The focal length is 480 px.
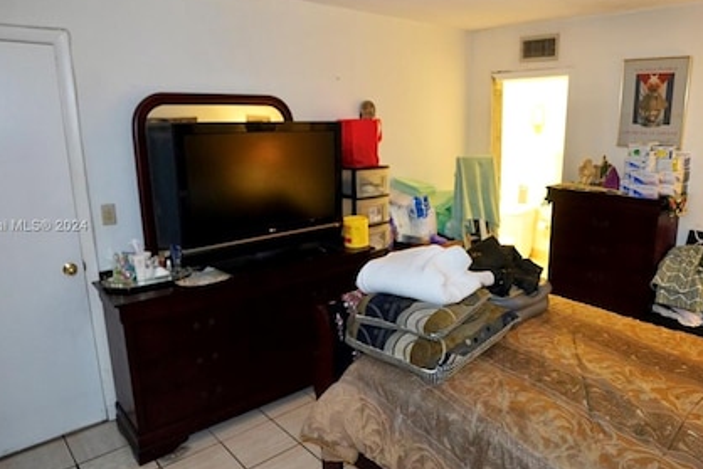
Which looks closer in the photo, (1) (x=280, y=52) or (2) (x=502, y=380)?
(2) (x=502, y=380)

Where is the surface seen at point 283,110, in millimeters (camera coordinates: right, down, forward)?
(-390, -751, 2948)

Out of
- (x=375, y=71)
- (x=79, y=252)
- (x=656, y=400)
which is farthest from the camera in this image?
(x=375, y=71)

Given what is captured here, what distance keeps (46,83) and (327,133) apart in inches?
53.2

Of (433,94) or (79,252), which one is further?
(433,94)

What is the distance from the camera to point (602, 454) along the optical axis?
1.21m

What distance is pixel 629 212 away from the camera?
2797 mm

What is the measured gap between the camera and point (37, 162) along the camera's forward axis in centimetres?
239

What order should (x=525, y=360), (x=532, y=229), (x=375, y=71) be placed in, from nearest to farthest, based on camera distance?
(x=525, y=360)
(x=375, y=71)
(x=532, y=229)

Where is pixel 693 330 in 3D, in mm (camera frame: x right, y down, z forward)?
(2004, 561, 2588)

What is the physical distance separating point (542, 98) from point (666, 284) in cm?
254

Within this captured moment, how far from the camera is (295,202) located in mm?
2865

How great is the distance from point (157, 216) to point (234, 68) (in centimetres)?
93

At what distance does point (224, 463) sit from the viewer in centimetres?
240

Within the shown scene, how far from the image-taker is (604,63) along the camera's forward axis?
3.12 m

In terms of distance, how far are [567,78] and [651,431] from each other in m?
2.80

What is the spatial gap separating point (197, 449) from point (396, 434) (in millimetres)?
1290

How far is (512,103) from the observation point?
4.49 meters

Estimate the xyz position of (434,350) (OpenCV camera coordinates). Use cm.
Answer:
(29, 40, 163)

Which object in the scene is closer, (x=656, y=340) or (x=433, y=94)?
(x=656, y=340)

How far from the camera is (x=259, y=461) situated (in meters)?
2.40

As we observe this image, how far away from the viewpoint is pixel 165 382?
7.92 feet

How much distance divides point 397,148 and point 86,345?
2.31 meters
